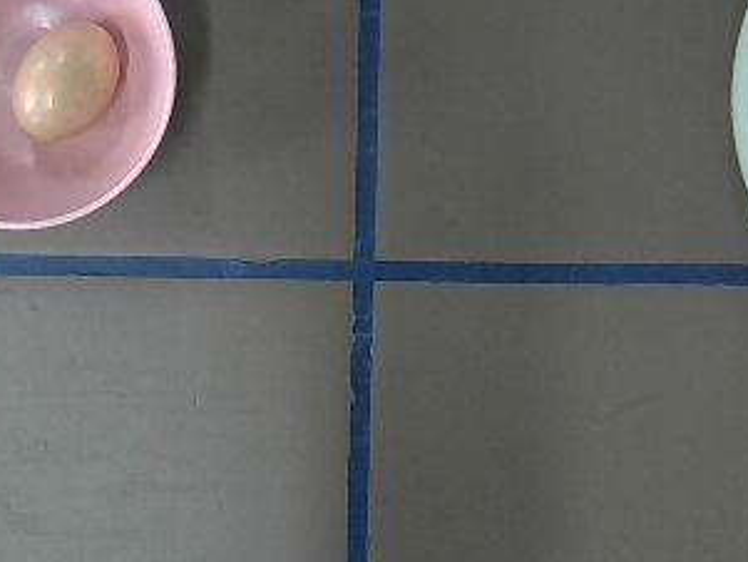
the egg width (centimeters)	6.0
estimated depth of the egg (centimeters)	51.1
